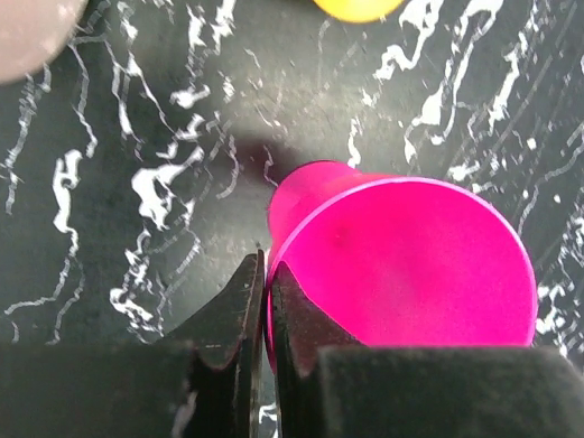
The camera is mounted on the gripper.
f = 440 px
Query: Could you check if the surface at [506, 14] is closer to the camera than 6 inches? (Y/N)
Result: N.
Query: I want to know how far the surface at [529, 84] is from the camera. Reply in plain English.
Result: It's 11.8 inches away.
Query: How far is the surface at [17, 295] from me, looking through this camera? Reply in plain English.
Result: 10.8 inches or so.
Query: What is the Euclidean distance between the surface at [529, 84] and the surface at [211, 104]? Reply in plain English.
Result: The distance is about 8.4 inches.
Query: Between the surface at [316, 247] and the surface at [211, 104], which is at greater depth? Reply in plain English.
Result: The surface at [211, 104] lies farther out.
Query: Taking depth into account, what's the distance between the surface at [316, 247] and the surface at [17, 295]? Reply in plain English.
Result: The distance is about 7.9 inches.
